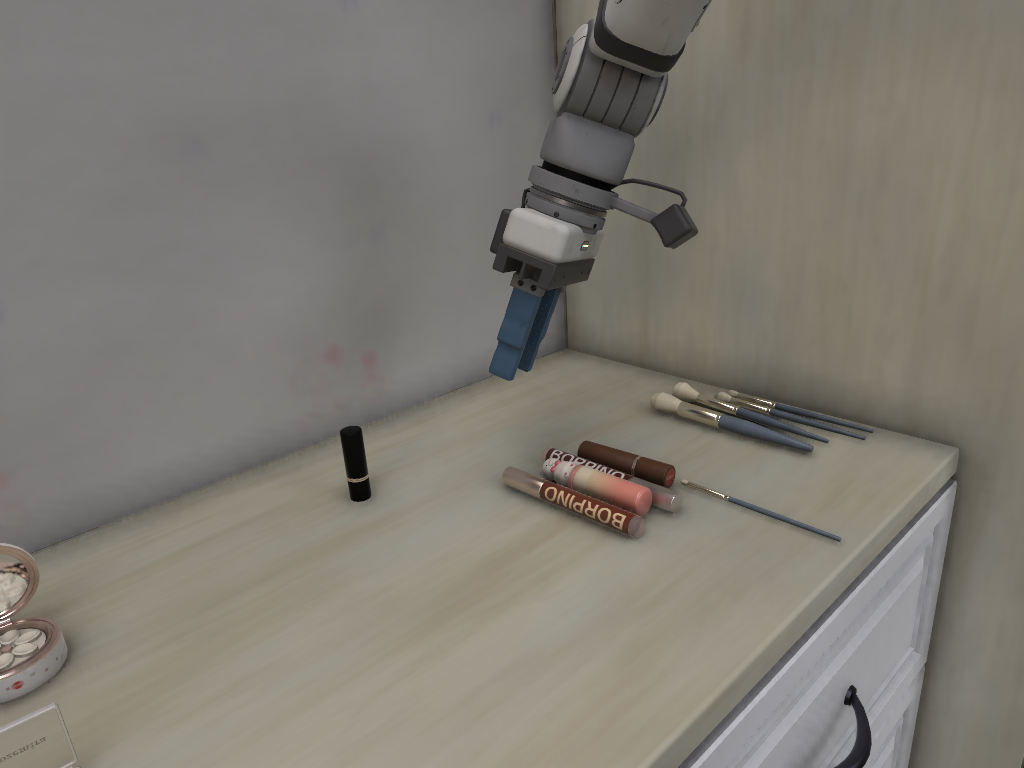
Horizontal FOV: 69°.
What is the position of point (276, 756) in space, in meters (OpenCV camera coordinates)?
(-0.121, 0.192, 0.381)

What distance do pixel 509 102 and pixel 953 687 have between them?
0.748 m

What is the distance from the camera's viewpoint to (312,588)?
0.513m

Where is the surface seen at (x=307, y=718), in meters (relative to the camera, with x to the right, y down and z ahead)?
(-0.112, 0.183, 0.404)

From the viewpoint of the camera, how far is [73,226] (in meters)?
0.549

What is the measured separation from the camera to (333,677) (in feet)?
1.416

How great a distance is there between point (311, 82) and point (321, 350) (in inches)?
9.55

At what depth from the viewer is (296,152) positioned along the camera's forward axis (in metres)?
0.656

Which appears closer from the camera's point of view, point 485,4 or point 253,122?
point 253,122

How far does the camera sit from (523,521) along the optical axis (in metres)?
0.577

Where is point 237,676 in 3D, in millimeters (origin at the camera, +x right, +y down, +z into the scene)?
(-162, 173, 437)

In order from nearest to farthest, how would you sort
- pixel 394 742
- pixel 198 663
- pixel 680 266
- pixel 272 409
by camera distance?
pixel 394 742, pixel 198 663, pixel 272 409, pixel 680 266

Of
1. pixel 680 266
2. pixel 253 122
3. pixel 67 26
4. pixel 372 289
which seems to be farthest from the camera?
pixel 680 266

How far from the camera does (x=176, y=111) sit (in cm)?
58.1

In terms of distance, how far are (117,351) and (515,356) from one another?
31.8 cm

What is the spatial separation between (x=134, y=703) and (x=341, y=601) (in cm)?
13.1

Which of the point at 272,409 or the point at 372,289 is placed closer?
the point at 272,409

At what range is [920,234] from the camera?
0.620 m

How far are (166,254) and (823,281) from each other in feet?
1.902

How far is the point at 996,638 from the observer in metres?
0.673

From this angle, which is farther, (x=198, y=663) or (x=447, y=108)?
(x=447, y=108)

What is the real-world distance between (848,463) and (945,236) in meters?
0.203

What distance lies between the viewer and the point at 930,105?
1.927ft
